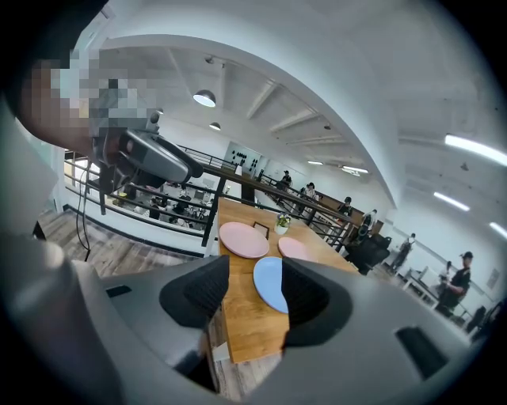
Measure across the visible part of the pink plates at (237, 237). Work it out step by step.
Physical size ≈ 24.4 cm
Edges: (219, 228), (267, 252)
Apparent size = √((267 − 219)² + (252 − 228)²) = 54 px
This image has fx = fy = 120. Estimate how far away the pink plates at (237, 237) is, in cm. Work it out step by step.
Depth = focal length × physical size ÷ apparent size = 120 × 24.4 ÷ 54 = 54.2 cm
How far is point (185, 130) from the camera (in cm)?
460.9
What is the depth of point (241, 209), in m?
0.947
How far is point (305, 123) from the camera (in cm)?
369.5
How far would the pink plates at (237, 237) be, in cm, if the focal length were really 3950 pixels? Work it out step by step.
Depth = focal length × physical size ÷ apparent size = 3950 × 24.4 ÷ 54 = 1784.8 cm
